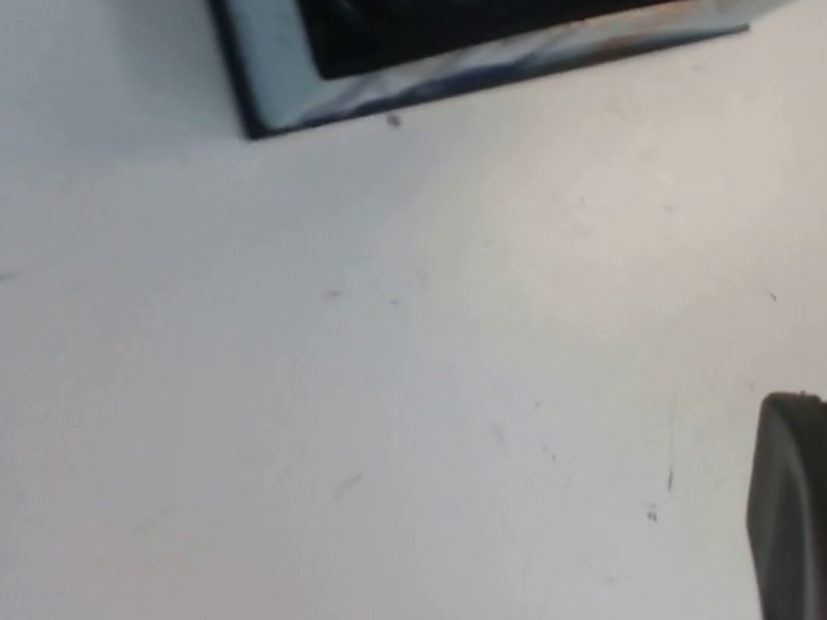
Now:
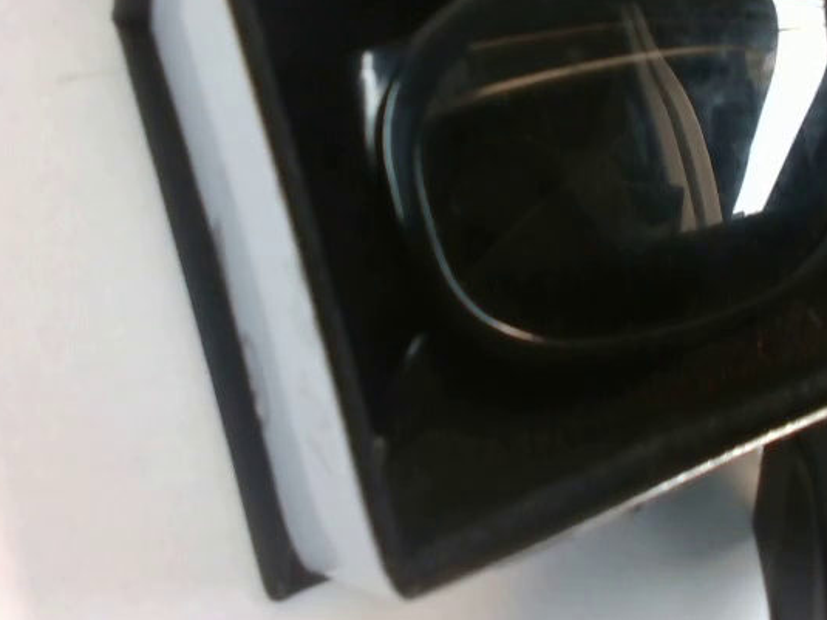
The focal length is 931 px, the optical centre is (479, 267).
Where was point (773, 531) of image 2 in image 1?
on the gripper
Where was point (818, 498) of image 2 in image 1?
on the gripper
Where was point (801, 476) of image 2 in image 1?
on the gripper
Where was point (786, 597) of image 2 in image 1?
on the gripper
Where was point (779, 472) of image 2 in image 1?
on the gripper
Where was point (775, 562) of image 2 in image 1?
on the gripper
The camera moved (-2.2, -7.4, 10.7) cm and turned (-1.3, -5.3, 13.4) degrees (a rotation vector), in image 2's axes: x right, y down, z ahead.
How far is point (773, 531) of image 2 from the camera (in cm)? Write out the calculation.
Same point in image 1: it moves with the camera, so can't triangulate
Estimated depth: about 11.0 cm
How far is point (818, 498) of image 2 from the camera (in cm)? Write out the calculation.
Same point in image 1: it moves with the camera, so can't triangulate
Estimated depth: about 9.1 cm
